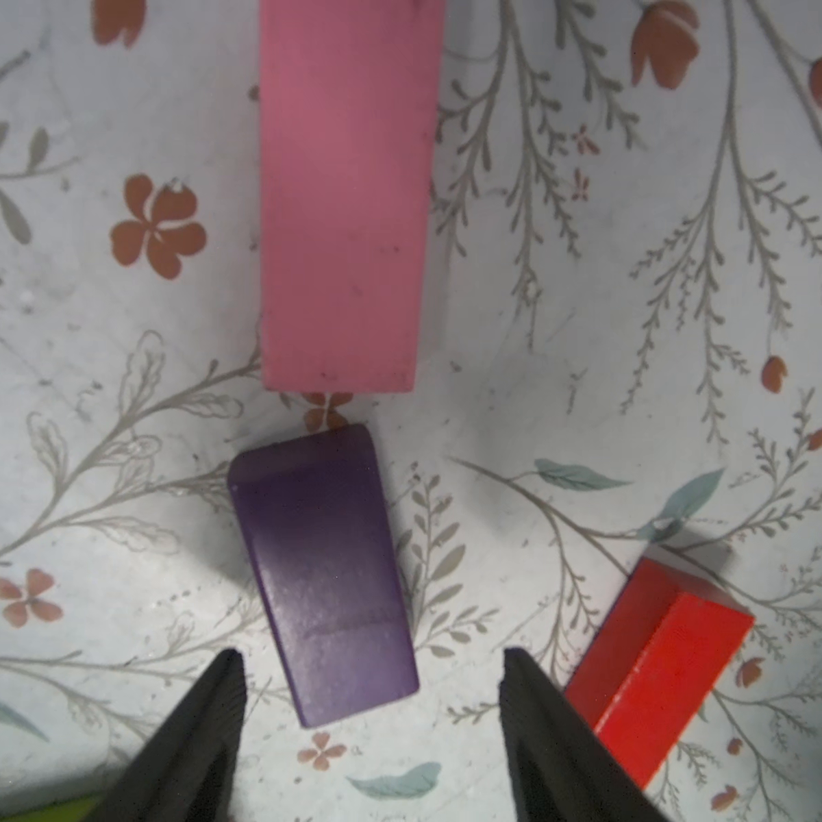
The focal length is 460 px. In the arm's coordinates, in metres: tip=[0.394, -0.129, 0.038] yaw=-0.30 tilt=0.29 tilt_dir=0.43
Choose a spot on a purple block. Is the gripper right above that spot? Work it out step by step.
Purple block: pixel (323, 569)
Where the gripper would land: (363, 652)
Error right in the image ≈ -0.008 m
Error up in the image ≈ 0.019 m
Image right, in the arm's axes = (cos(yaw), sin(yaw)) = (cos(-0.30), sin(-0.30)) = (0.955, -0.296)
Image up, in the arm's axes = (-sin(yaw), cos(yaw)) = (0.296, 0.955)
Move = error right · image right + error up · image up = -0.008 · (0.955, -0.296) + 0.019 · (0.296, 0.955) = (-0.002, 0.021) m
New position = tip + move = (0.394, -0.129) + (-0.002, 0.021) = (0.392, -0.108) m
Length of the move = √((-0.002)² + 0.021²) = 0.021 m
Lined up (within 0.02 m)? 0.021 ≥ 0.02, so no
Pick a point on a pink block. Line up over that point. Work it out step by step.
Pink block: pixel (345, 199)
Where the gripper would land: (363, 652)
Error right in the image ≈ -0.003 m
Error up in the image ≈ 0.085 m
Image right, in the arm's axes = (cos(yaw), sin(yaw)) = (cos(-0.30), sin(-0.30)) = (0.955, -0.296)
Image up, in the arm's axes = (-sin(yaw), cos(yaw)) = (0.296, 0.955)
Move = error right · image right + error up · image up = -0.003 · (0.955, -0.296) + 0.085 · (0.296, 0.955) = (0.022, 0.082) m
New position = tip + move = (0.394, -0.129) + (0.022, 0.082) = (0.416, -0.047) m
Length of the move = √(0.022² + 0.082²) = 0.085 m
Lined up before the move (within 0.02 m)? 0.085 ≥ 0.02, so no
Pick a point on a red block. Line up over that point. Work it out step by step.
Red block: pixel (658, 662)
Where the gripper would land: (363, 652)
Error right in the image ≈ 0.078 m
Error up in the image ≈ -0.018 m
Image right, in the arm's axes = (cos(yaw), sin(yaw)) = (cos(-0.30), sin(-0.30)) = (0.955, -0.296)
Image up, in the arm's axes = (-sin(yaw), cos(yaw)) = (0.296, 0.955)
Move = error right · image right + error up · image up = 0.078 · (0.955, -0.296) + (-0.018) · (0.296, 0.955) = (0.069, -0.040) m
New position = tip + move = (0.394, -0.129) + (0.069, -0.040) = (0.463, -0.169) m
Length of the move = √(0.069² + (-0.040)²) = 0.080 m
Lined up before the move (within 0.02 m)? 0.080 ≥ 0.02, so no
